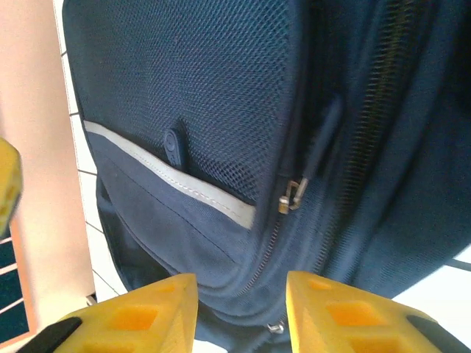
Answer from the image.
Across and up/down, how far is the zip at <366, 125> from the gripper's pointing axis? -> right 4.0 cm, then up 4.6 cm
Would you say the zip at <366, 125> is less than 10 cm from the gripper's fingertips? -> yes
